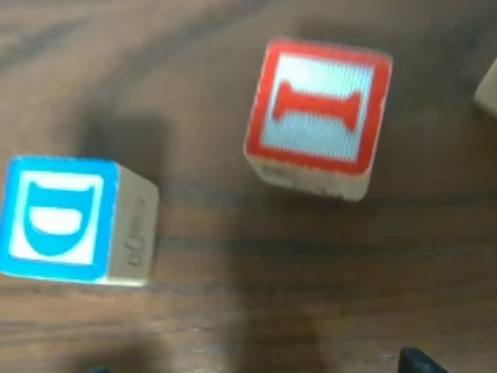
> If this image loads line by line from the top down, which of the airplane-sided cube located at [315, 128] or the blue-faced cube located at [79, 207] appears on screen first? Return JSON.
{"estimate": "the airplane-sided cube"}
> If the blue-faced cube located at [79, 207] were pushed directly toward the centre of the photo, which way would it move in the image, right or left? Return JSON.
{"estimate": "right"}
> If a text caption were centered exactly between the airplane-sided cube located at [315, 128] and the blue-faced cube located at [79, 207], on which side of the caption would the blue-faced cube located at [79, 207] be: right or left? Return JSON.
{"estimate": "left"}
